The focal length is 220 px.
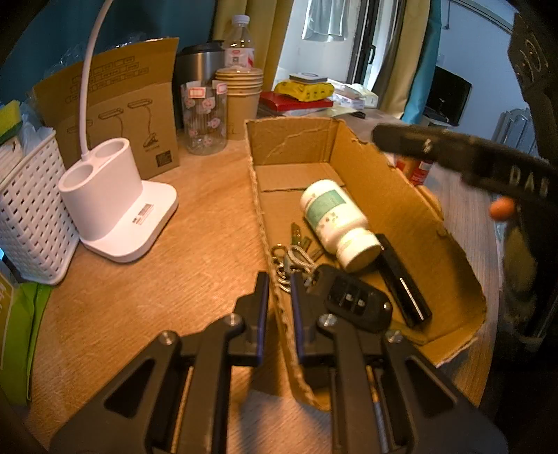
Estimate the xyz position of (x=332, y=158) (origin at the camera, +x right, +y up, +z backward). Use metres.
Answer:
(0.074, 0.090, -0.271)

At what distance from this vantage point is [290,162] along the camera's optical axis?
27.1 cm

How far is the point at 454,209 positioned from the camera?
0.864ft

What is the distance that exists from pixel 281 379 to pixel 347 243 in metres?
0.105

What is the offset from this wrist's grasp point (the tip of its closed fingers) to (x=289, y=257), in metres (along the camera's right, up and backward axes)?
(0.009, 0.010, -0.033)

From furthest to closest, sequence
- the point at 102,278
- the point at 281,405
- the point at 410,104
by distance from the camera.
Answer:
the point at 410,104 > the point at 102,278 > the point at 281,405

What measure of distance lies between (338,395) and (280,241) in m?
0.146

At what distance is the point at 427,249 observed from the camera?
0.133 metres

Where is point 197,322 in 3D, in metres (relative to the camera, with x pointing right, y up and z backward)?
(-0.056, -0.068, -0.131)

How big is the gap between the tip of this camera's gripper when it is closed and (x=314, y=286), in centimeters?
2.6

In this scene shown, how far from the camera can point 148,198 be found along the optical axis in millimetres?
193

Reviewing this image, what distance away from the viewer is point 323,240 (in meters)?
0.165

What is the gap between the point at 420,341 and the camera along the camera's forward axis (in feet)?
0.392

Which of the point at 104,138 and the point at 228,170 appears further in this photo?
the point at 228,170

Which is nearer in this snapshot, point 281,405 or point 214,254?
point 281,405

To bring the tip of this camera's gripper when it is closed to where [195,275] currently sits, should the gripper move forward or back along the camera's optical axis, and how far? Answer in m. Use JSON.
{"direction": "forward", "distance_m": 0.026}

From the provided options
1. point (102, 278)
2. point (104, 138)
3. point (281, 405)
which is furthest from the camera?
point (104, 138)

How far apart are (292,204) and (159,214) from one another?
13.2 centimetres

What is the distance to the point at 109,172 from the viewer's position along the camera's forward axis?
0.143m

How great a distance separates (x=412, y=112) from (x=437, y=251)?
113.0 centimetres

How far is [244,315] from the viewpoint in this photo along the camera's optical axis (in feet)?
0.272

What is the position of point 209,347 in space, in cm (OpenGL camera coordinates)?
(-2.3, -4.1, -6.2)

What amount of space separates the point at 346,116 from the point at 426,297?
486 mm

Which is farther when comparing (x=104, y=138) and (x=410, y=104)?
(x=410, y=104)

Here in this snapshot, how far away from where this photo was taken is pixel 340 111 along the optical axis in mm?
472

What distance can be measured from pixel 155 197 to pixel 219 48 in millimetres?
274

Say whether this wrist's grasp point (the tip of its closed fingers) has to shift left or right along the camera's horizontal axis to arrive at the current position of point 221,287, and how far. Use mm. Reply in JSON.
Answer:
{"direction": "left", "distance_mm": 41}
